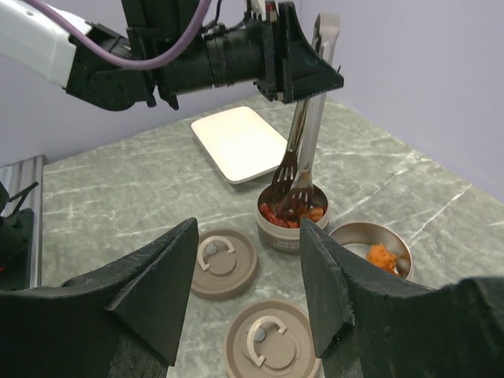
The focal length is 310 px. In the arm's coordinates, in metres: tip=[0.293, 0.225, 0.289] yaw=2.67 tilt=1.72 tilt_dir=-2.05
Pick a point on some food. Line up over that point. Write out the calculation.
Food: pixel (379, 256)
Spot straight below the gripper: below the picture
Error right in the picture ~ 0.142 m
Error up in the picture ~ 0.143 m
Picture right, in the arm's axes = (cos(yaw), sin(yaw)) = (cos(2.67), sin(2.67)) = (-0.891, 0.454)
Picture up, in the arm's axes = (-sin(yaw), cos(yaw)) = (-0.454, -0.891)
Move = error right * picture right + error up * picture up = 0.142 * (-0.891, 0.454) + 0.143 * (-0.454, -0.891) = (-0.191, -0.063) m
Goal = tip + move = (0.293, 0.225) + (-0.191, -0.063) = (0.102, 0.162) m
Length of the move = sqrt((-0.191)**2 + (-0.063)**2) = 0.201 m
Lined up already (within 0.02 m)? 0.201 >= 0.02, so no
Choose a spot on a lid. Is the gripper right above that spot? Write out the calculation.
Lid: pixel (226, 268)
Spot straight below the gripper: below the picture
Error right in the picture ~ -0.064 m
Error up in the picture ~ 0.154 m
Picture right, in the arm's axes = (cos(yaw), sin(yaw)) = (cos(2.67), sin(2.67)) = (-0.891, 0.454)
Picture up, in the arm's axes = (-sin(yaw), cos(yaw)) = (-0.454, -0.891)
Move = error right * picture right + error up * picture up = -0.064 * (-0.891, 0.454) + 0.154 * (-0.454, -0.891) = (-0.013, -0.166) m
Goal = tip + move = (0.293, 0.225) + (-0.013, -0.166) = (0.280, 0.059) m
Length of the move = sqrt((-0.013)**2 + (-0.166)**2) = 0.167 m
Lined up (within 0.02 m)? 0.167 >= 0.02, so no
